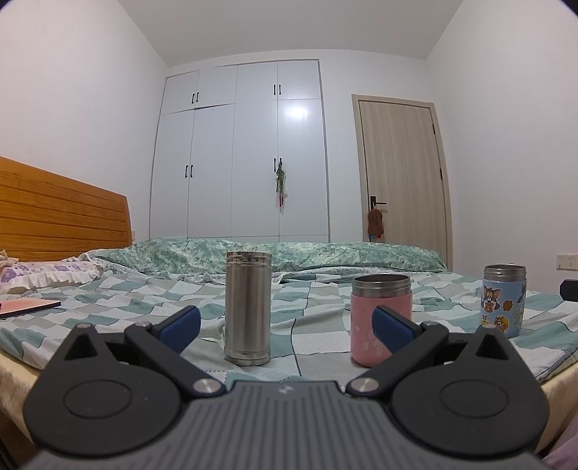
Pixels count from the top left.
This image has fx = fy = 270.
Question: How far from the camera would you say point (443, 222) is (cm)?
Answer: 231.6 cm

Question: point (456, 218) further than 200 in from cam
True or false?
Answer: False

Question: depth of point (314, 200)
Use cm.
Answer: 238.0 cm

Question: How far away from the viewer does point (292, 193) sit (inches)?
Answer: 94.1 in

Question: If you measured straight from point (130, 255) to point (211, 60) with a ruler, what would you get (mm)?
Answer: 2460 mm

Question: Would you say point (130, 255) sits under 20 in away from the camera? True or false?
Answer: False

